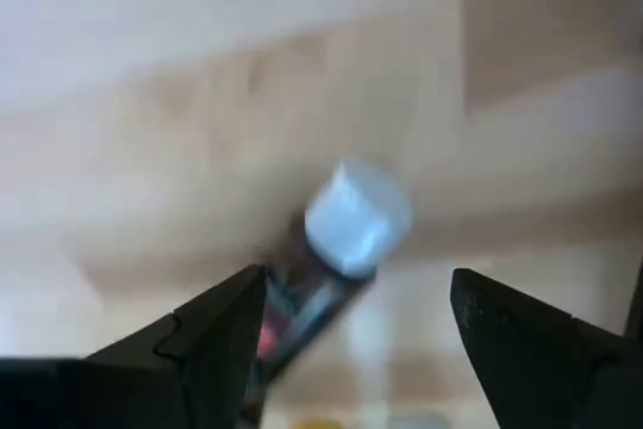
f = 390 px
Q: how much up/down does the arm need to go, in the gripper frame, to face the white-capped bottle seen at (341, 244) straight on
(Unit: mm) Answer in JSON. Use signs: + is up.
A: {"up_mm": 8}
